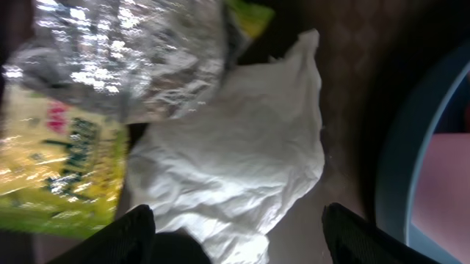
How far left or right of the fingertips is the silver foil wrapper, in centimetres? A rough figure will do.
Left: 5 cm
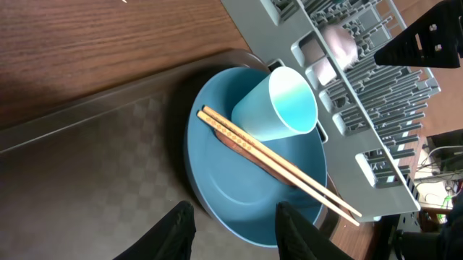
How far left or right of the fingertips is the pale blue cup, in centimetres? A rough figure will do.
Right: 4 cm
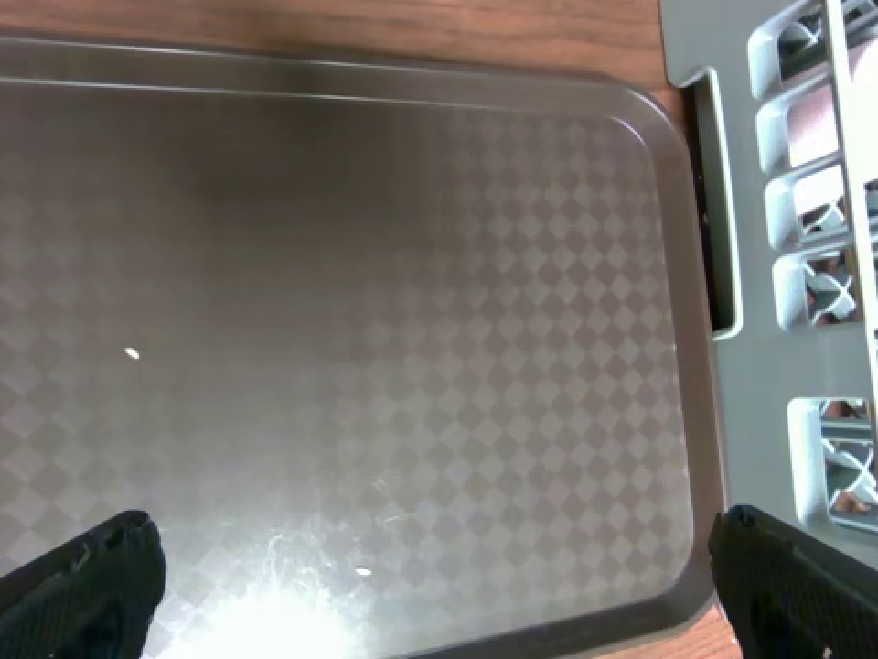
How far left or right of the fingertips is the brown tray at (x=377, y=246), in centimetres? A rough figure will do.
Left: 3 cm
